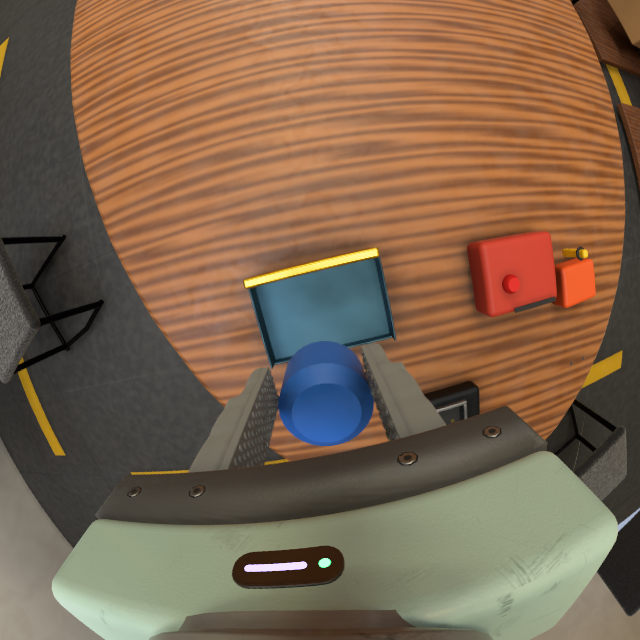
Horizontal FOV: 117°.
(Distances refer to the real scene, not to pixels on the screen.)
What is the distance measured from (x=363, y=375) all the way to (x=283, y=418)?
0.05m

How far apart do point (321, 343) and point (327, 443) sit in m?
0.07

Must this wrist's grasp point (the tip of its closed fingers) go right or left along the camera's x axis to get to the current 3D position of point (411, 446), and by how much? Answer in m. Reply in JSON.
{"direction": "right", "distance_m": 0.022}

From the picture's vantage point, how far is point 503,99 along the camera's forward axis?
0.38 metres

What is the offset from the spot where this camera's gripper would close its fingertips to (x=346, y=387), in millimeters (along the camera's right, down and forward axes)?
(15, 4, -17)

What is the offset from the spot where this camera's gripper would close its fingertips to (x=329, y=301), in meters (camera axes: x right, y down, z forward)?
(0.014, -0.059, 0.263)

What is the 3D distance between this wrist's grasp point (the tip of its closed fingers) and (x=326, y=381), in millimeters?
18

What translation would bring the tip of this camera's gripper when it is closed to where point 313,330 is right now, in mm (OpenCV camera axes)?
(-9, -17, 272)

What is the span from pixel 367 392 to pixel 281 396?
4.9 centimetres

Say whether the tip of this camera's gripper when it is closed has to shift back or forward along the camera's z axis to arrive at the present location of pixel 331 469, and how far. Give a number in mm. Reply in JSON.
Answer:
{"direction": "back", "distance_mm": 118}

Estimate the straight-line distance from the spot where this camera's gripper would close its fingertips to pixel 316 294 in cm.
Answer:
27.0

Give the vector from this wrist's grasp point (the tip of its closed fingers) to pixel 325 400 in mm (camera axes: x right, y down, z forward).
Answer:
(4, 12, -15)

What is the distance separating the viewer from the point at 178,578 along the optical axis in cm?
3.8

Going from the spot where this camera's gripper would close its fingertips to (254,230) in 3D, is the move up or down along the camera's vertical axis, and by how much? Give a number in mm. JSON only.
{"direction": "up", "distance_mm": 160}

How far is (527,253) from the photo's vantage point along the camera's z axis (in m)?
0.38

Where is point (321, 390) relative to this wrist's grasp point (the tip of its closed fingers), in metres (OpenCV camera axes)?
(0.001, 0.006, -0.017)

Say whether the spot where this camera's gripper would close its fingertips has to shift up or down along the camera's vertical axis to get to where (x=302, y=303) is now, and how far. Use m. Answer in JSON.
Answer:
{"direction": "up", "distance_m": 0.056}

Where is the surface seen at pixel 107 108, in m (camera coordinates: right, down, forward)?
(-0.376, -0.374, 0.375)

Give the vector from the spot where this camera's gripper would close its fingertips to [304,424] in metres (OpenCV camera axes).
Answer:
(-0.008, 0.027, -0.012)

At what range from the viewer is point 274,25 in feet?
1.15
